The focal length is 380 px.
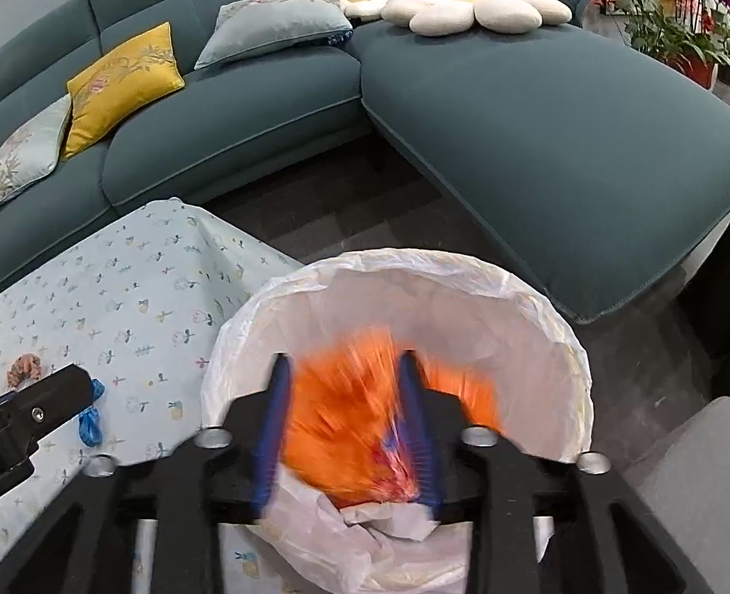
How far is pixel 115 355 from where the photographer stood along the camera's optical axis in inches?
12.61

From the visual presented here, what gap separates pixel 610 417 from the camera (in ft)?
1.971

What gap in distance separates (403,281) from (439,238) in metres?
0.654

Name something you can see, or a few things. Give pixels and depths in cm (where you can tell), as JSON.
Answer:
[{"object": "white-lined trash bin", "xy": [547, 331], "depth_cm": 24.8}, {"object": "crumpled orange plastic wrapper", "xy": [353, 430]}]

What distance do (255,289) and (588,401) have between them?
42.8 centimetres

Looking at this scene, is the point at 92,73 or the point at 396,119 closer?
the point at 396,119

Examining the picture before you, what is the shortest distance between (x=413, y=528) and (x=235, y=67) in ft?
3.445

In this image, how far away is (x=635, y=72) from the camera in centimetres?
55.9

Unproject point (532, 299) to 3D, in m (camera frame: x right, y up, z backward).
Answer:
(0.122, -0.003, -0.264)

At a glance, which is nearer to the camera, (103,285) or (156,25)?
(103,285)

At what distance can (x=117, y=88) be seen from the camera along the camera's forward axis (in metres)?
0.796

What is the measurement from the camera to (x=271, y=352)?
0.969ft

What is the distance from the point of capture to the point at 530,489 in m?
0.065

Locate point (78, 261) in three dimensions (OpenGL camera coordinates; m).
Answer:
(-0.399, 0.043, -0.433)

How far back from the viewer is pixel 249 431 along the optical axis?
0.086 m

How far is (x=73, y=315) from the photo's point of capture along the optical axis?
14.47 inches

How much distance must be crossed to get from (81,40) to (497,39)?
55.00 inches

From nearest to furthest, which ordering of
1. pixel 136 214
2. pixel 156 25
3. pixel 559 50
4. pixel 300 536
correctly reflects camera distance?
pixel 300 536 → pixel 136 214 → pixel 559 50 → pixel 156 25
